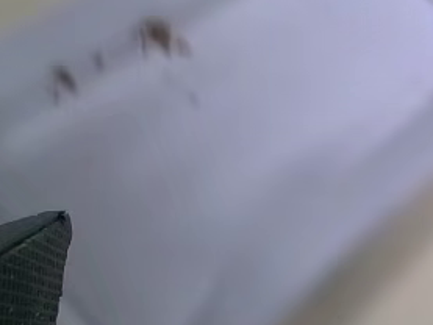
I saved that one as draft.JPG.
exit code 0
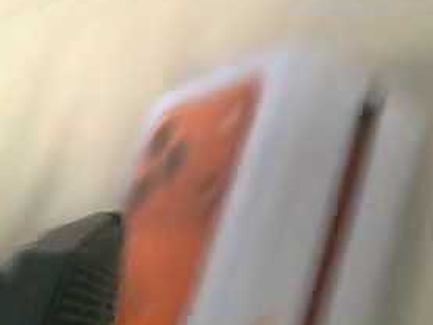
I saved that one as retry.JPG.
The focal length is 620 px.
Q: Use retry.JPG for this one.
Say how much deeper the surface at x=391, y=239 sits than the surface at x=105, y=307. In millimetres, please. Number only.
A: 77
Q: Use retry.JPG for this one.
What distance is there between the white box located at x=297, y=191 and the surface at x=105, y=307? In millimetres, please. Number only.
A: 79
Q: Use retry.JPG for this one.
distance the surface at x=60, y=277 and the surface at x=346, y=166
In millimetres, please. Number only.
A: 106
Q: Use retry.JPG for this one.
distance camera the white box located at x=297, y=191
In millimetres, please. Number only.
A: 157
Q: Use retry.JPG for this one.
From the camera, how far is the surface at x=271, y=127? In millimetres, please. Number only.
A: 162
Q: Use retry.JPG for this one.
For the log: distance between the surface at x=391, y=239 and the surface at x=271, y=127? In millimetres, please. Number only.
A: 45
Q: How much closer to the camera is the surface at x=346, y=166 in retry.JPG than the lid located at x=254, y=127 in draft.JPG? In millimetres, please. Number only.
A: 37
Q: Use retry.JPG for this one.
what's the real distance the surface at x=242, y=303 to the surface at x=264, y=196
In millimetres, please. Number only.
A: 28
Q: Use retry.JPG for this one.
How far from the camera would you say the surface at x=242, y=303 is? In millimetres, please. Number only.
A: 149
